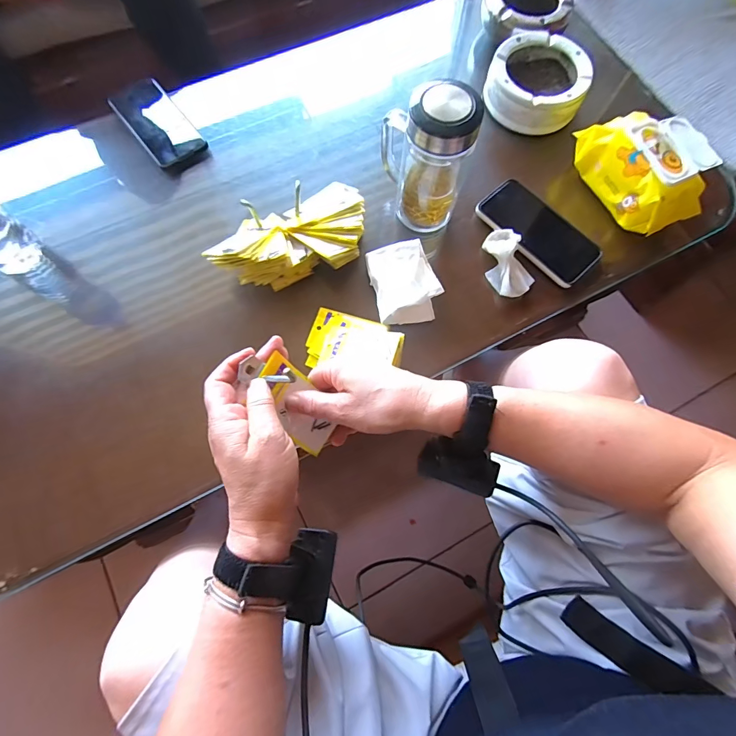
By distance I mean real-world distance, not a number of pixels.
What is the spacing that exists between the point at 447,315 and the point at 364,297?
121 mm

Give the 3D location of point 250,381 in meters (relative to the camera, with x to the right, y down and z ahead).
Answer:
(-0.099, 0.012, 0.331)

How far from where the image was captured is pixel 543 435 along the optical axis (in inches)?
11.92

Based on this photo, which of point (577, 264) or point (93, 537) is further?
point (577, 264)

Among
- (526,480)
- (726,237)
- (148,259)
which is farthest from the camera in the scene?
(726,237)

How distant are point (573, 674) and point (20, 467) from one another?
602 millimetres

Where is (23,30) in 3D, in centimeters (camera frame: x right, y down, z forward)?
(-65.2, -63.9, 74.5)

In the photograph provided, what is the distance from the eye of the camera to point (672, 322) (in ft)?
3.444

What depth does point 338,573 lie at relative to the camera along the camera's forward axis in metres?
0.915

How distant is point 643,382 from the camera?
1.043 metres

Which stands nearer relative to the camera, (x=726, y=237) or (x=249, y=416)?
(x=249, y=416)

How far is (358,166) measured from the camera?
600 mm

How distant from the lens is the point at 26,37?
0.752m

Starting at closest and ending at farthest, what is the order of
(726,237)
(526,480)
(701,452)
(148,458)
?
(701,452), (526,480), (148,458), (726,237)

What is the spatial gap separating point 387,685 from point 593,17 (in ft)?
3.994

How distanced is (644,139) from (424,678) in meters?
0.670

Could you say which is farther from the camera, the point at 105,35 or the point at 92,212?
the point at 105,35

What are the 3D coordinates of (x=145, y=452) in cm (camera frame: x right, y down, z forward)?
(-26.2, 10.0, 46.3)

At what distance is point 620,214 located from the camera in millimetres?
526

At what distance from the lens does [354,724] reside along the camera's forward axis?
326mm

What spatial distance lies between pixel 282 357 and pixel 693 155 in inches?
23.30

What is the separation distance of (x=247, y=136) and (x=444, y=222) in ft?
1.061

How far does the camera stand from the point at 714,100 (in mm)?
730
